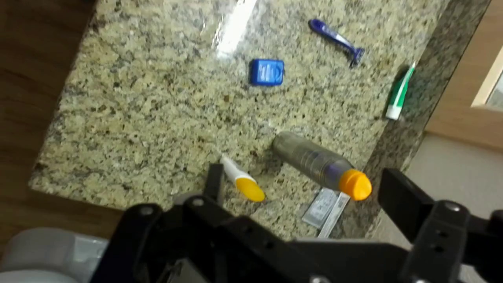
which way does the taller silver canister at [321, 167] need to move to get to the yellow-capped white bottle at [240, 177]? left or right?
=> left
Given the blue box at [267, 72], is the yellow-capped white bottle at [240, 177] down or up from it in the picture?
=> down
Based on the image, is the blue box at [267, 72] less than 3cm across? Reply YES or NO.
=> NO
Is the taller silver canister at [321, 167] slimmer than 3.5cm? Reply YES or NO.
=> NO
Quick one: in the image, is the taller silver canister at [321, 167] down or up from the blue box at [267, 72]?
=> down
